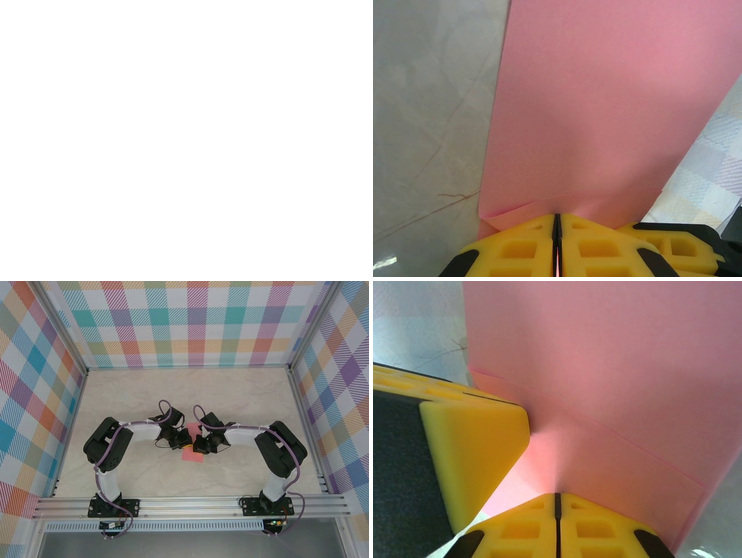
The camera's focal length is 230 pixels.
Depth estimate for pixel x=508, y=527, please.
~3 in
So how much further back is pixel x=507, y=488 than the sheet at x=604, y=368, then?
~2 in
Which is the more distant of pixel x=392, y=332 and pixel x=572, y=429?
pixel x=392, y=332
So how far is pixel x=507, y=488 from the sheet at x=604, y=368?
~3 in
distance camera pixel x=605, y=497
~3 in
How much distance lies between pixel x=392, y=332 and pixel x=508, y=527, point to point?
~5 in
